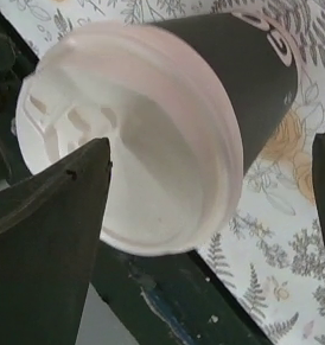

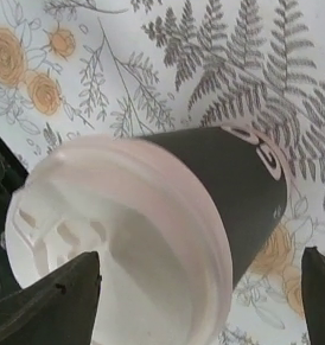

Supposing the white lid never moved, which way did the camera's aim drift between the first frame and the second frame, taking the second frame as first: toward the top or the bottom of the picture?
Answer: the bottom
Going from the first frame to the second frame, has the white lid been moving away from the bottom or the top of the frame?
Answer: the top
